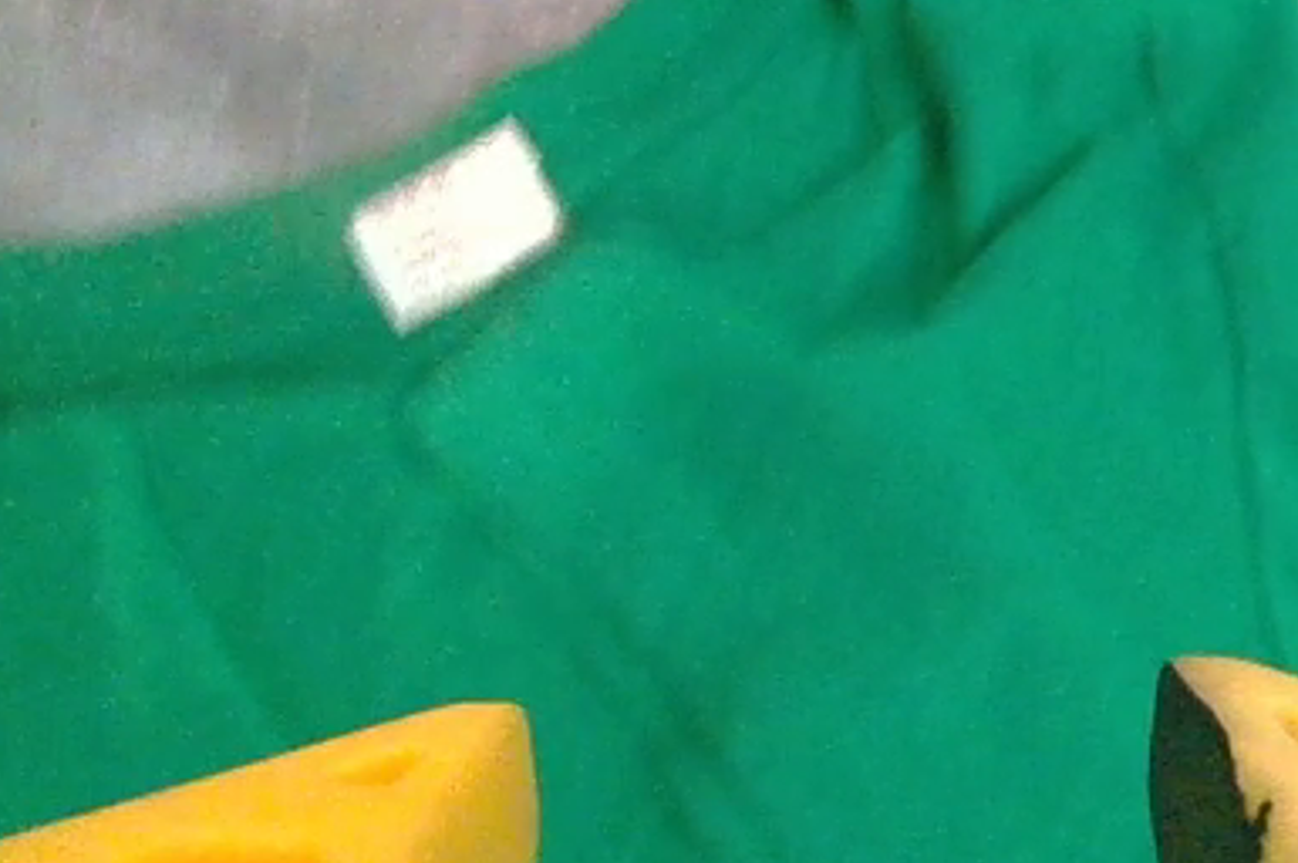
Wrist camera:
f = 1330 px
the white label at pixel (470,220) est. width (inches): 1
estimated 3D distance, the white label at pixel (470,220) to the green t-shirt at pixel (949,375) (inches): 3
